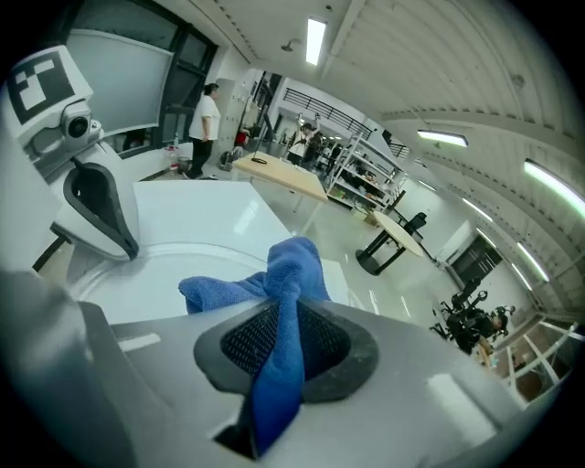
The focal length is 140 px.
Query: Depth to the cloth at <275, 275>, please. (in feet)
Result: 0.4 ft
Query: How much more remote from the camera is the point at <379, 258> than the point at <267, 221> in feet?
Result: 7.6 ft
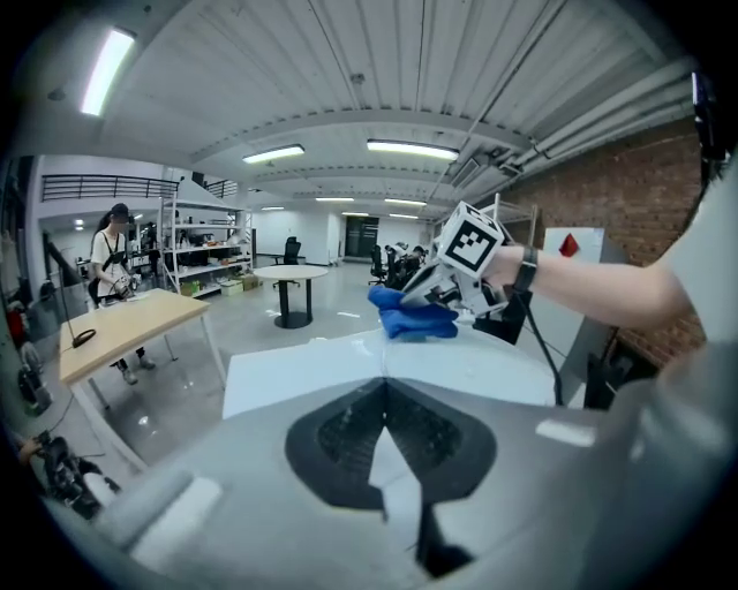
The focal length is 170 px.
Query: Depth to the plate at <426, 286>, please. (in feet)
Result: 0.9 ft
